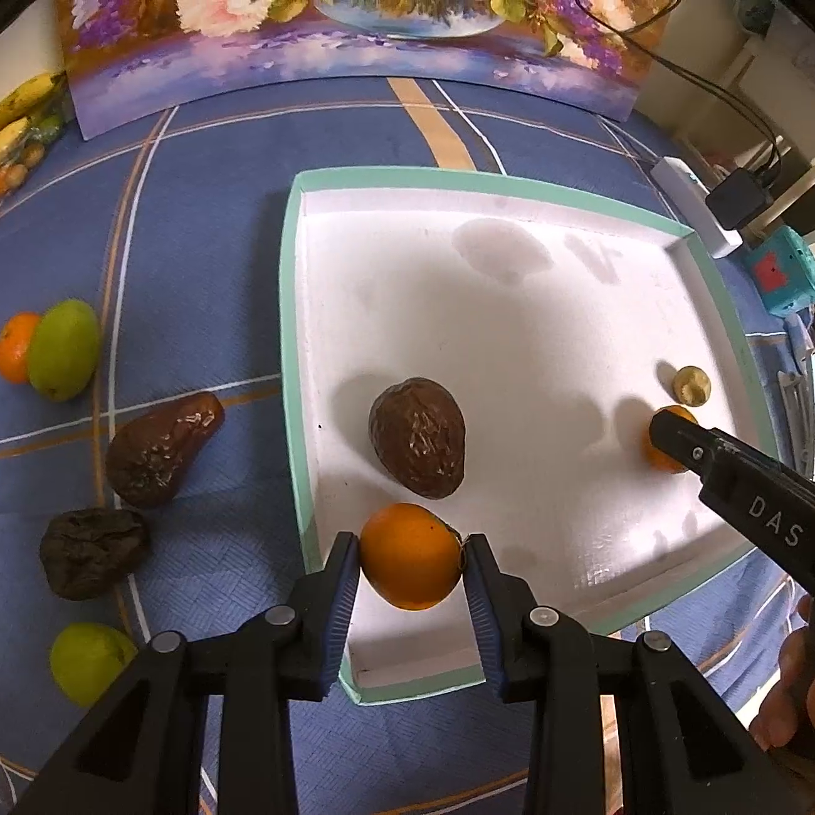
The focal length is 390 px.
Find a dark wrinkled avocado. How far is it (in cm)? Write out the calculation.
Location: (415, 420)
Edges: (417, 377), (417, 493)
Size in pixels = 493 − 377 = 116 px
Physical size ≈ 4.2 cm
Depth = focal length × physical size / size in pixels = 390 × 4.2 / 116 = 14.1 cm
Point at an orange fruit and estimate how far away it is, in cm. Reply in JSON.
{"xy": [408, 553], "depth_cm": 10.4}
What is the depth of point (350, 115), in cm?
20.0
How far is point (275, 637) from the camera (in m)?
0.07
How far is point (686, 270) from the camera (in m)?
0.22
